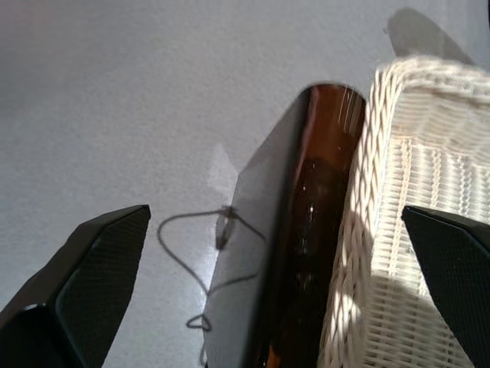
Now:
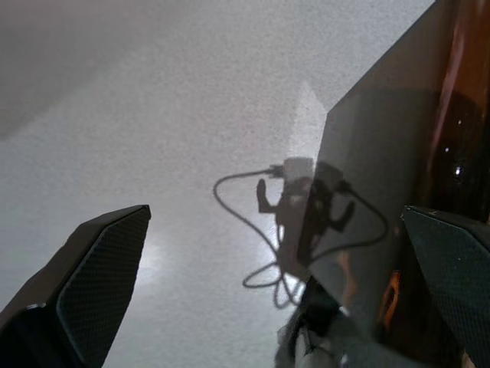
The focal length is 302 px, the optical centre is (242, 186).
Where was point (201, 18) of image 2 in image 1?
[123, 74]
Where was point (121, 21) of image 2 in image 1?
[38, 68]
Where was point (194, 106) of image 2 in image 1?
[107, 160]
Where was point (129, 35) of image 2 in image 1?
[45, 83]
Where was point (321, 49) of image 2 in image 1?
[235, 115]
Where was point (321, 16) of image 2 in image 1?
[236, 86]
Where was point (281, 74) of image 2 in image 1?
[196, 135]
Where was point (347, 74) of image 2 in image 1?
[259, 140]
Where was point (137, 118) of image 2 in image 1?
[44, 168]
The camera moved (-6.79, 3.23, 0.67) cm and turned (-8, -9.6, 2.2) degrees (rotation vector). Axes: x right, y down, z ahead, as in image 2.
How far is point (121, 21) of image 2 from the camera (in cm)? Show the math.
Same point in image 1: (38, 68)
Lens distortion: small
With the camera's turn undone = (38, 68) rotated by (8, 9.6, -2.2) degrees = (90, 37)
Disparity in x = 90 - 121 = -31 px
Pixels from centre = 90 - 242 = -152 px
Depth = (focal length * move right - pixels from centre * move ahead) / disparity = (302 * (-6.79) - (-152) * 0.67) / (-31) = (-2050.58 - (-101.84)) / (-31) = -1948.74 / (-31) = 62.9 cm
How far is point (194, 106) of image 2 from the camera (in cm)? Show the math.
Same point in image 1: (107, 160)
Lens distortion: small
With the camera's turn undone = (107, 160) rotated by (8, 9.6, -2.2) degrees = (160, 124)
Disparity in x = 160 - 194 = -34 px
Pixels from centre = 160 - 242 = -82 px
Depth = (focal length * move right - pixels from centre * move ahead) / disparity = (302 * (-6.79) - (-82) * 0.67) / (-34) = (-2050.58 - (-54.94)) / (-34) = -1995.64 / (-34) = 58.7 cm
